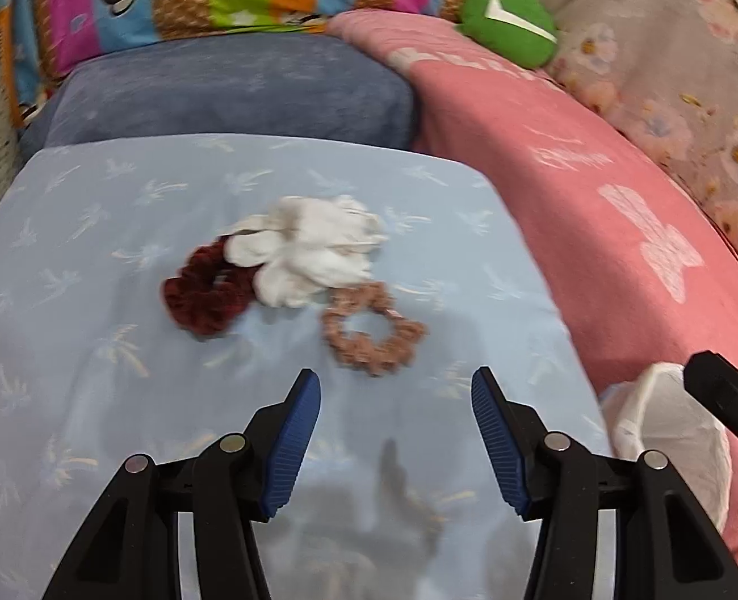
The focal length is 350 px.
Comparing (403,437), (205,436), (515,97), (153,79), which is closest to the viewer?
(205,436)

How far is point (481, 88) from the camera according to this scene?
54.6cm

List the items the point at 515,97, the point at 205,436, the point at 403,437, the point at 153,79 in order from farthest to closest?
the point at 515,97
the point at 153,79
the point at 403,437
the point at 205,436

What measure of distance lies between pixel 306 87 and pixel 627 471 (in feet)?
2.116

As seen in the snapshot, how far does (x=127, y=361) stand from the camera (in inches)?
7.84

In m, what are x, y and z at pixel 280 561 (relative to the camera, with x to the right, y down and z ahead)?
(-0.055, 0.152, 0.157)

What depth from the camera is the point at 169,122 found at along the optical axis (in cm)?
40.0

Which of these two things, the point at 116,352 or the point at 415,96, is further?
the point at 415,96

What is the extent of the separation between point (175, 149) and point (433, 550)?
1.467ft

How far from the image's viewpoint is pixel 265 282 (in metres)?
0.225

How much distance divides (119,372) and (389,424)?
0.628ft

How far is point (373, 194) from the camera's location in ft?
1.157

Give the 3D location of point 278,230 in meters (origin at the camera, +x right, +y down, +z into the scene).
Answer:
(-0.064, -0.048, 0.235)

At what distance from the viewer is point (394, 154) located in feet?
1.356

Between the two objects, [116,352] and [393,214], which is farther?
[393,214]

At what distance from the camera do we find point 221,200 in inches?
11.78

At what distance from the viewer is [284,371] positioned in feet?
0.748

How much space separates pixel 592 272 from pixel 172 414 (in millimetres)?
488

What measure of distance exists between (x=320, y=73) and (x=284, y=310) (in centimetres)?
53.3

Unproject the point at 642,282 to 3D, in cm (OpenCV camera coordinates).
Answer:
(34.8, -1.8, 34.7)

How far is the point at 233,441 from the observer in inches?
3.13

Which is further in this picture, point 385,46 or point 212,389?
point 385,46

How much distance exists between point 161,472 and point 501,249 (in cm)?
36.1
